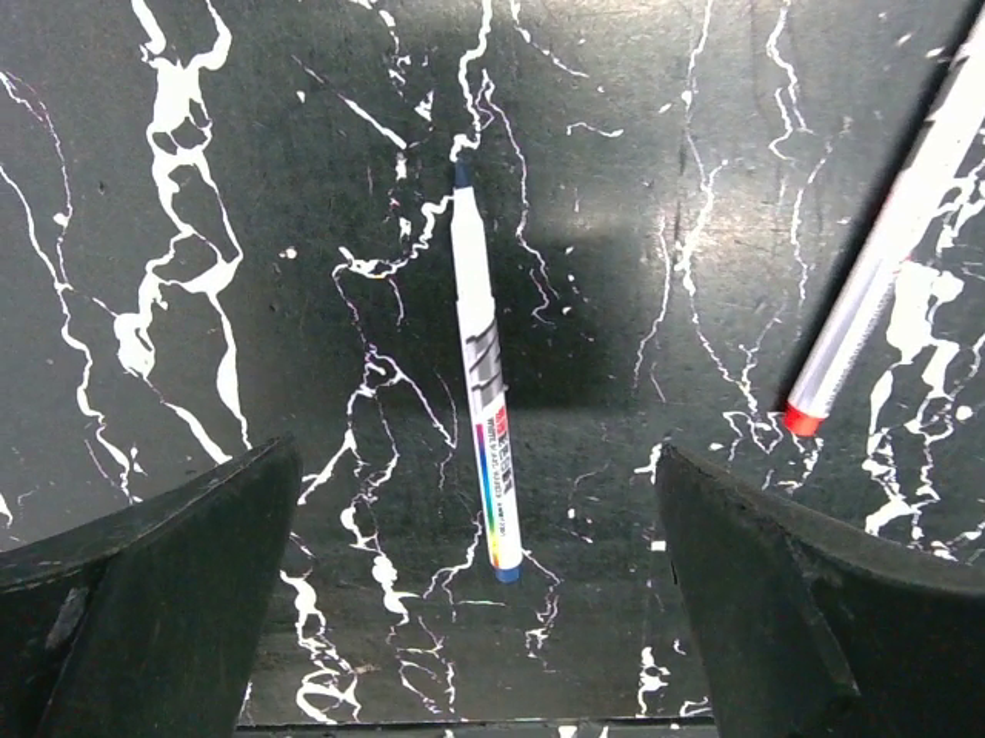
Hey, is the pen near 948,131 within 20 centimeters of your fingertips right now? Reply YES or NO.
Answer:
YES.
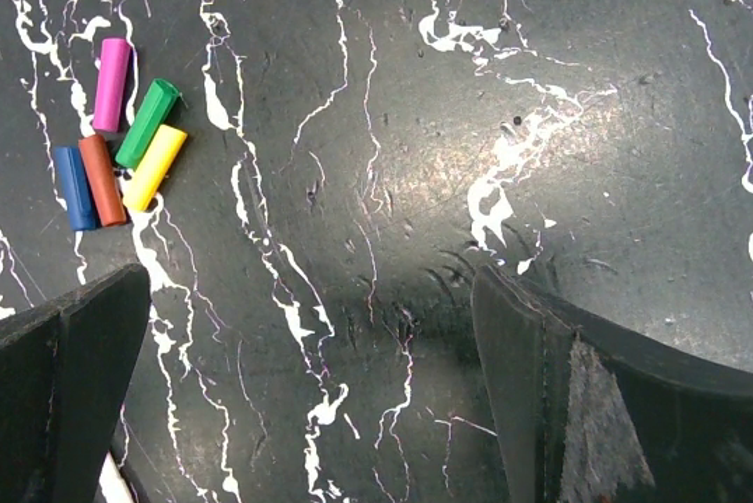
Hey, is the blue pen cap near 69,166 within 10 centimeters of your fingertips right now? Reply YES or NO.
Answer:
NO.
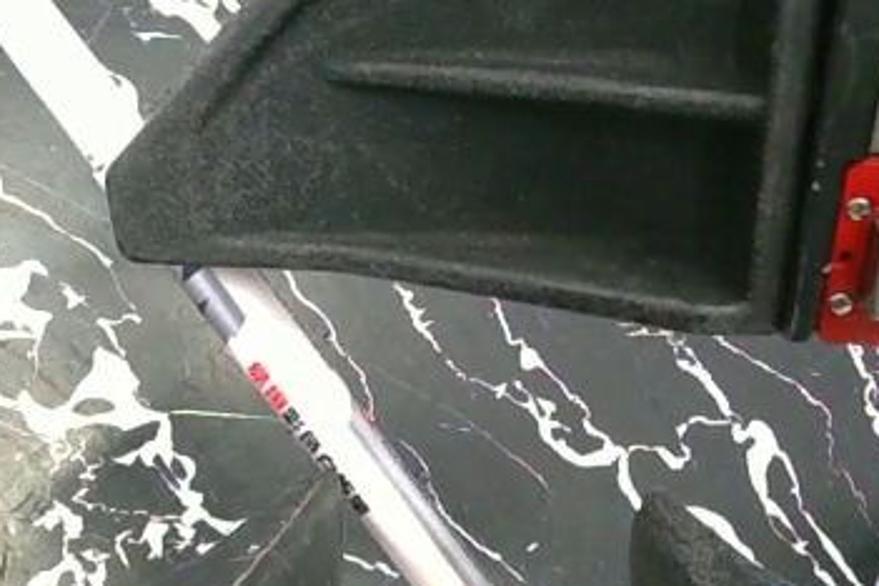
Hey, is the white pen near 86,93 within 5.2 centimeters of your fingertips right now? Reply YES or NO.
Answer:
NO.
